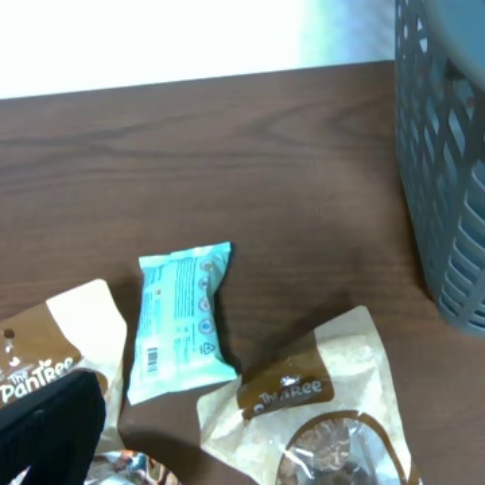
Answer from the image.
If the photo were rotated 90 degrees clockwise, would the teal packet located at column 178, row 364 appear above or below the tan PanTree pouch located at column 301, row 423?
Above
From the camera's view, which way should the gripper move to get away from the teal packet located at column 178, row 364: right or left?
Right
